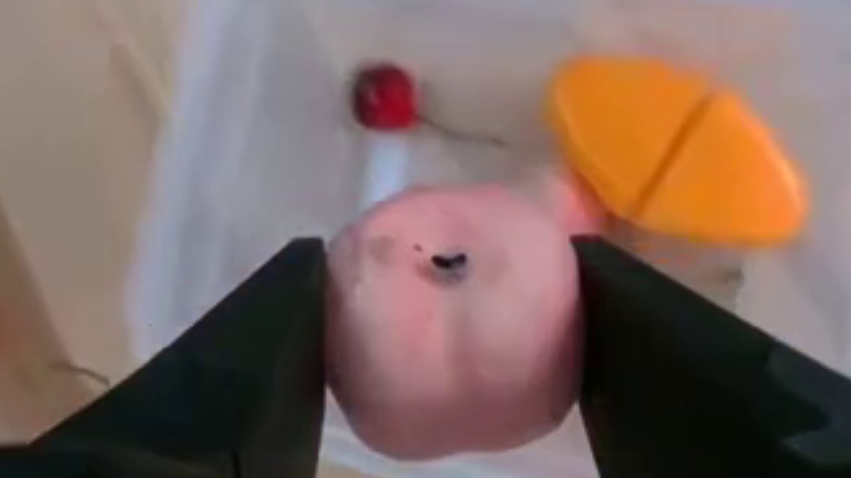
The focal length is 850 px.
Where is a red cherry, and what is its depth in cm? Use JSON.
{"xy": [379, 90], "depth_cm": 27.0}
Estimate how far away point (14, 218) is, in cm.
31.2
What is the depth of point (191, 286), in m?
0.216
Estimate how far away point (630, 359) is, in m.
0.082
